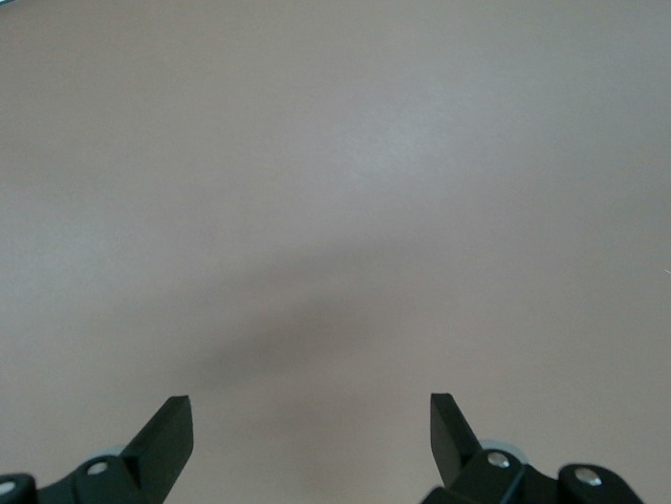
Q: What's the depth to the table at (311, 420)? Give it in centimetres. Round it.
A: ~61 cm
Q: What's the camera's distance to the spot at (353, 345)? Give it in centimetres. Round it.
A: ~59 cm
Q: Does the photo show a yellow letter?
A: no
